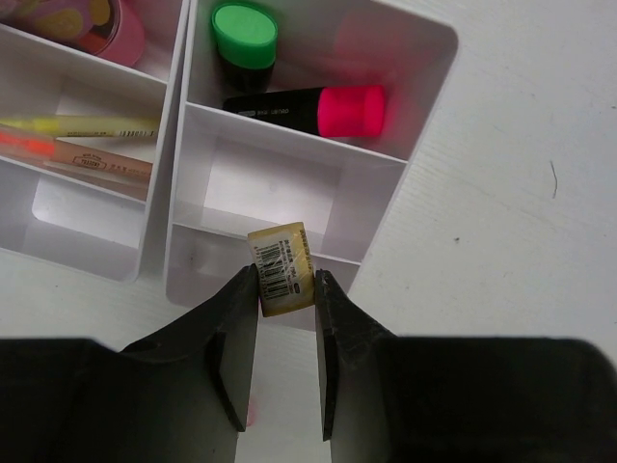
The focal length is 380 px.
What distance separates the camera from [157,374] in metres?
0.046

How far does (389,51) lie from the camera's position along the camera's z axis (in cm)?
15.9

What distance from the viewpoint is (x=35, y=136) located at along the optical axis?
174 millimetres

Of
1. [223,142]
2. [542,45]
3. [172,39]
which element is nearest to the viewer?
[172,39]

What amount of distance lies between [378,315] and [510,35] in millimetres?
227

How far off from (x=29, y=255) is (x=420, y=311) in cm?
25.8

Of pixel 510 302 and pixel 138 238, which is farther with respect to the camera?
pixel 510 302

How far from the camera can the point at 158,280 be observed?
0.267m

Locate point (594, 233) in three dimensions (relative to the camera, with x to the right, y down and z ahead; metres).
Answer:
(0.237, -0.001, 0.302)

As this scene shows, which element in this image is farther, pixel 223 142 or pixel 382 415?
pixel 223 142

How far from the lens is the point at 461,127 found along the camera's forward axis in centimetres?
27.7

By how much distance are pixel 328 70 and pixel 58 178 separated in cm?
18.7

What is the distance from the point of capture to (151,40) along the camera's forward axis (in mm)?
231

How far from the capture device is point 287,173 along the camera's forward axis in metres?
0.263

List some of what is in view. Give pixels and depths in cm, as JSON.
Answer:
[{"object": "tiny eraser", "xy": [281, 265], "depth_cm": 13.9}]

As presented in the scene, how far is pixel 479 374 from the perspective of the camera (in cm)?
3.2

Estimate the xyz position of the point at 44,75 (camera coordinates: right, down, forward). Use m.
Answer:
(-0.148, -0.092, 0.216)

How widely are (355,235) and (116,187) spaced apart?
0.124 metres
